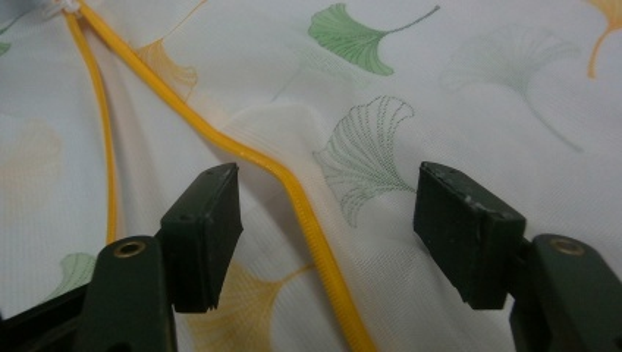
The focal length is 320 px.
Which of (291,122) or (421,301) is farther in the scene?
(291,122)

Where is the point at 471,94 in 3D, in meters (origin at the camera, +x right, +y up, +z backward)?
(0.063, 0.032, -0.124)

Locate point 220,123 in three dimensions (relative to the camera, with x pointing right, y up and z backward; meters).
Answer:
(-0.038, 0.022, -0.135)

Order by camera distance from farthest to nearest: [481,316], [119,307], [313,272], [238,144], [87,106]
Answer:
[87,106] → [238,144] → [313,272] → [481,316] → [119,307]

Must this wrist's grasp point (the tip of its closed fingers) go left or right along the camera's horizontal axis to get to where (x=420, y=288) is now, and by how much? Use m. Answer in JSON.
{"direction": "right", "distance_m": 0.024}

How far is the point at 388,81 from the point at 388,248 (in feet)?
0.228

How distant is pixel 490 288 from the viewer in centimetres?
6.9

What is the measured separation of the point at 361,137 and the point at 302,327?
6.9cm

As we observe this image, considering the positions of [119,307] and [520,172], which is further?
[520,172]

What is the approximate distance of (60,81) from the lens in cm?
16.4

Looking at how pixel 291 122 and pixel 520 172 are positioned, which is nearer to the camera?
pixel 520 172

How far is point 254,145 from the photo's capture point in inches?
5.02

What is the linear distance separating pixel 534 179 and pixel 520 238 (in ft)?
0.169

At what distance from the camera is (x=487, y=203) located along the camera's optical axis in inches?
2.76

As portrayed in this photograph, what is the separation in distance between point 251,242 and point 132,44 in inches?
5.13

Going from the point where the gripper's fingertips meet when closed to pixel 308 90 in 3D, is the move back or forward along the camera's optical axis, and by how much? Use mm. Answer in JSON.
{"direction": "forward", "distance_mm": 23}

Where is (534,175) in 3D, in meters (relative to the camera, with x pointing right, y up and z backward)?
(0.075, 0.000, -0.106)

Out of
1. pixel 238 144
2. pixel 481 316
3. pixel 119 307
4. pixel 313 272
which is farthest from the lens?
pixel 238 144

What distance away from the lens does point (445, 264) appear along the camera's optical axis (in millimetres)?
79

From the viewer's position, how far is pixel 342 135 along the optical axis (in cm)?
12.3

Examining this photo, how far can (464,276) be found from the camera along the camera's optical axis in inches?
2.84

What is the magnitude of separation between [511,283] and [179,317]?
0.096 meters

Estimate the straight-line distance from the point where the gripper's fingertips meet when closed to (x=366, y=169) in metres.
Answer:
0.015

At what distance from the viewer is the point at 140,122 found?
14.3 cm

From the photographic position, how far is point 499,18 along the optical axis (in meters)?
0.140

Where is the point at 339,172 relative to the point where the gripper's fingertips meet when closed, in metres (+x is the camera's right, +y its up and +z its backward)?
(0.002, 0.008, -0.004)
